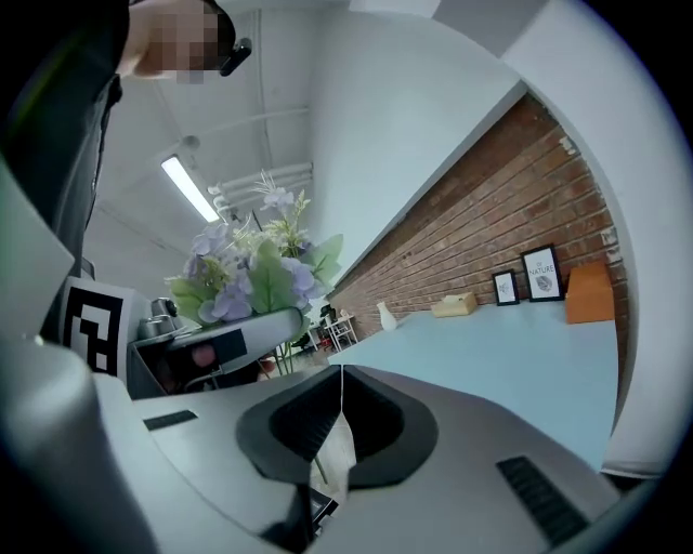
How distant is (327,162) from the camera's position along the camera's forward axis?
1.46m

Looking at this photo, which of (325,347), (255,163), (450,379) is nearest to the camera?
(450,379)

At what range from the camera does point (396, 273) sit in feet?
4.54

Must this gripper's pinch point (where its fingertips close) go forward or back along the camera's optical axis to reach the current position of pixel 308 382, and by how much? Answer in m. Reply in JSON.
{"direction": "back", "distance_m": 0.028}

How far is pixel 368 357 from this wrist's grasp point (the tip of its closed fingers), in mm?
799

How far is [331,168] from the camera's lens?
4.656 ft

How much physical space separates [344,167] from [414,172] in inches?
30.10

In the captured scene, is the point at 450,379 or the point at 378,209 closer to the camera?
the point at 450,379

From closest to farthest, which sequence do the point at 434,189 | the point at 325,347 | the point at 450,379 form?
the point at 450,379 < the point at 434,189 < the point at 325,347

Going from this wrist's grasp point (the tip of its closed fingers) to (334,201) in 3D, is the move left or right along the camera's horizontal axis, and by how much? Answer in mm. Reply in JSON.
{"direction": "left", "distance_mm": 109}

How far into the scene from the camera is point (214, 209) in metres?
1.80

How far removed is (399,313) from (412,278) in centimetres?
47.9

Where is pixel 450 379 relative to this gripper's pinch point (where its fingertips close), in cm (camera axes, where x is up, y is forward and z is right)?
(-22.1, 26.9, 30.8)

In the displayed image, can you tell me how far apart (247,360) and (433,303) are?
1.21 meters

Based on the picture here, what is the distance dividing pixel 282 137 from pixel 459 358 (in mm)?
2556

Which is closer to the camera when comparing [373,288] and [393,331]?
[393,331]

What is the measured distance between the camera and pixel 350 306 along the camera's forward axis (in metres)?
3.08

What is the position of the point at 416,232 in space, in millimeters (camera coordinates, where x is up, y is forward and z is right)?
(336, 1012, 478)

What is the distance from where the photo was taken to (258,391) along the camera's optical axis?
65 millimetres

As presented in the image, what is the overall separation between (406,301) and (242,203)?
2319mm

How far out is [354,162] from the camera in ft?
3.52

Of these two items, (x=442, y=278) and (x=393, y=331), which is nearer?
(x=442, y=278)

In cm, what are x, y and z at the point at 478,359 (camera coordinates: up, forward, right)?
(-23.1, 38.2, 39.9)

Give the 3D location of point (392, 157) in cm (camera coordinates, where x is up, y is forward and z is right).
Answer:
(68.7, 75.0, 26.3)

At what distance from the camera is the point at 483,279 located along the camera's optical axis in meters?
0.69

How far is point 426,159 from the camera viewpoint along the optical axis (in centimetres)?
59.1

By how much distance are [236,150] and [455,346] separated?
281.5cm
